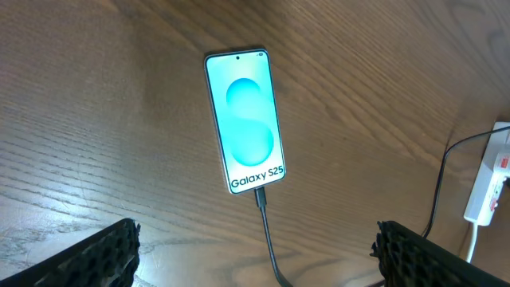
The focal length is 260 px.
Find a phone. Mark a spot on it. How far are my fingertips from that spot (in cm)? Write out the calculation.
Where the fingertips would meet: pixel (254, 235), depth ~ 9.5 cm
Phone: pixel (237, 70), depth ~ 26.1 cm
Ahead = object depth - fingertip depth = 26.1 - 9.5 = 16.6 cm
Right of the fingertips ~ -1.8 cm
Down from the fingertips ~ -10.8 cm
Straight-line distance = sqrt(ahead**2 + right**2 + down**2) = sqrt(16.6**2 + (-1.8)**2 + (-10.8)**2) = 19.9 cm
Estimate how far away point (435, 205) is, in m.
0.457
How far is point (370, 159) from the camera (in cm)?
37.1
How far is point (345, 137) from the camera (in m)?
0.346
